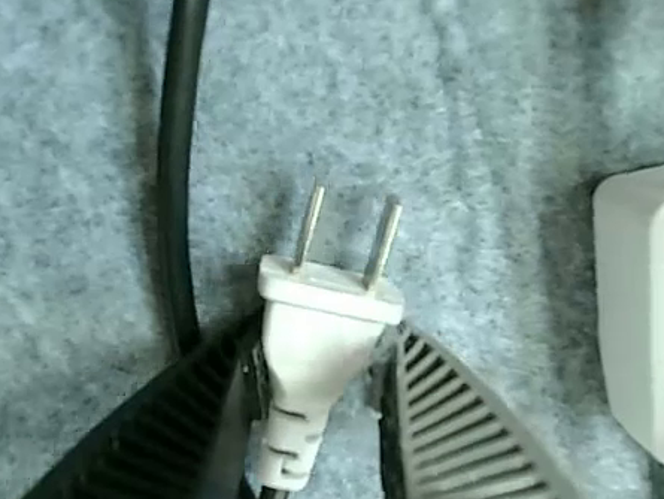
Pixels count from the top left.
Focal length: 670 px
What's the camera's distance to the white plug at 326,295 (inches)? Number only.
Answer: 4.4
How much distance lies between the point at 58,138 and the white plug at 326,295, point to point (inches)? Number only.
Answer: 2.3
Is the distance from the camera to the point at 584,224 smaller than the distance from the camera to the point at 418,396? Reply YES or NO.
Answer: NO
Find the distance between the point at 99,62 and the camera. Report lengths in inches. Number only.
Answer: 4.8
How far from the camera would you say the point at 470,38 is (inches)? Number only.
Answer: 5.0
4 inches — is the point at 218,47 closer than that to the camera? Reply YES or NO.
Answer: NO
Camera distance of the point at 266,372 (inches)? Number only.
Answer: 4.7
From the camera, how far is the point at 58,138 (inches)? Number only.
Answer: 4.9
